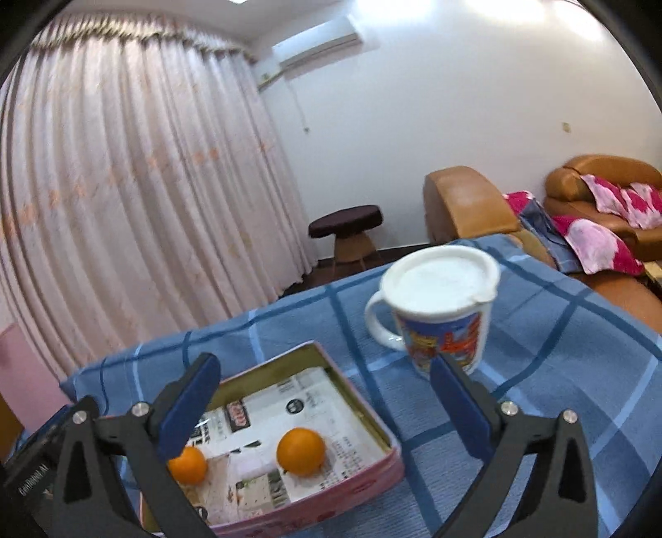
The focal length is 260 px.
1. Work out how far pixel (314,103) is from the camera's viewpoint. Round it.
Roughly 197cm.
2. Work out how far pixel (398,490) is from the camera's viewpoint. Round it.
Roughly 13cm.
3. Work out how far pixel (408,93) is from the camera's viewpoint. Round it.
Roughly 166cm.
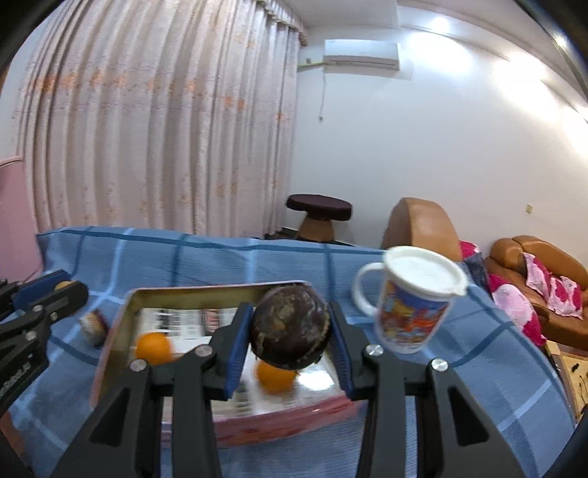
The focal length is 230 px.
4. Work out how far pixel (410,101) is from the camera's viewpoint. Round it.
Roughly 165cm.
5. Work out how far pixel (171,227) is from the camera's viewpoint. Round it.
Roughly 133cm.
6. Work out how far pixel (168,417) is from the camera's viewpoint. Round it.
Roughly 11cm.
